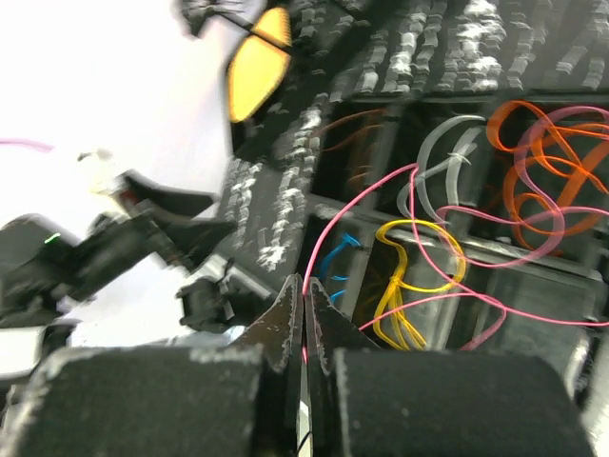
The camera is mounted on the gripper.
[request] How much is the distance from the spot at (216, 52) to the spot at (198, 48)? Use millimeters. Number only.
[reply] 43
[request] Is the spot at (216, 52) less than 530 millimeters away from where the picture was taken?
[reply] No
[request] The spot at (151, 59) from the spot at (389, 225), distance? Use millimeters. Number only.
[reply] 625
